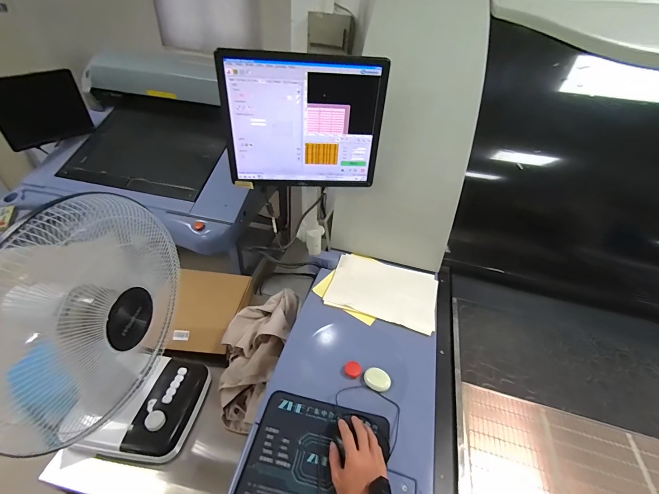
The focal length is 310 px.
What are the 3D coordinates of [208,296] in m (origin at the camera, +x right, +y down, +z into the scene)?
(-0.439, 0.182, 1.135)

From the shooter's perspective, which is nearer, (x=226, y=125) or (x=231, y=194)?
(x=226, y=125)

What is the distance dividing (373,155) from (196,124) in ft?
4.134

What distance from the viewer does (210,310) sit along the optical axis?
1.115 m

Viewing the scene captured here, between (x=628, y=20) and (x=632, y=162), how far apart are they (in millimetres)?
640

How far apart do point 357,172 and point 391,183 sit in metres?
0.150

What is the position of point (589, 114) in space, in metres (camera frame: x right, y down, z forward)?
(0.951, -0.485, 1.140)

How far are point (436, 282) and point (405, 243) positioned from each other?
158 millimetres

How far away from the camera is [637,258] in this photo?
1.176m

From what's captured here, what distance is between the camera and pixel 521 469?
2.154 ft

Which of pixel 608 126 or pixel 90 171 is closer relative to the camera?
pixel 608 126

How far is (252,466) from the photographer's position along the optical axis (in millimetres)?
562

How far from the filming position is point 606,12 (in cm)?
129.1

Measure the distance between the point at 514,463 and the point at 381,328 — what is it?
387mm

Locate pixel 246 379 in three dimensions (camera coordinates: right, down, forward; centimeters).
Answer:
(-23.3, 37.4, 88.2)

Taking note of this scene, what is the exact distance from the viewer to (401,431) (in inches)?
25.30

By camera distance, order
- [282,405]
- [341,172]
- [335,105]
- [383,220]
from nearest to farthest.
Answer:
1. [282,405]
2. [335,105]
3. [341,172]
4. [383,220]

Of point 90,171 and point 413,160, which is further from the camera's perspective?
point 90,171

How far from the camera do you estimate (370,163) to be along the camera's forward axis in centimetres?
81.2

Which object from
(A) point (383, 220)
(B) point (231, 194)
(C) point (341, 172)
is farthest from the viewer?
(B) point (231, 194)

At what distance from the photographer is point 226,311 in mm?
1131

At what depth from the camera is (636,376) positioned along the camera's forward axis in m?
0.766

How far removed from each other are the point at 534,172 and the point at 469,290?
2.045 ft
